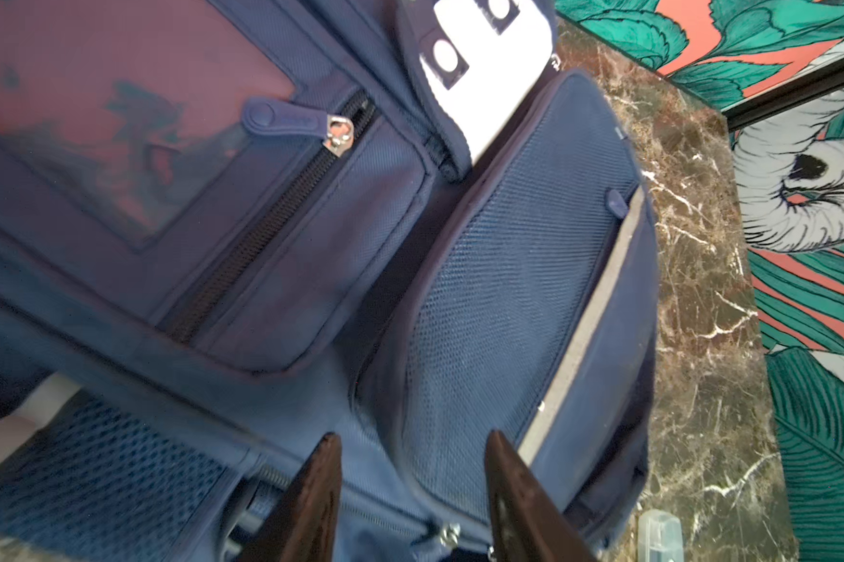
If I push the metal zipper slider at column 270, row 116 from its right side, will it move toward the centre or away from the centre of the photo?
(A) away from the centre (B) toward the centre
A
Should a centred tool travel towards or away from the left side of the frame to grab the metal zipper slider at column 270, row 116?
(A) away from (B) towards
B
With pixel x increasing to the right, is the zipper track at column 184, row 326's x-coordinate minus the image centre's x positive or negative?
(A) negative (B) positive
A
